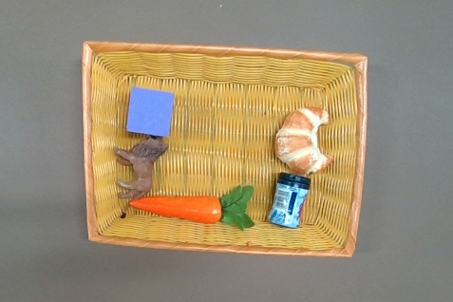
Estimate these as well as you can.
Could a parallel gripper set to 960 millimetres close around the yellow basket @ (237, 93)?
Yes
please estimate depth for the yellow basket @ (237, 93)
Around 56 centimetres
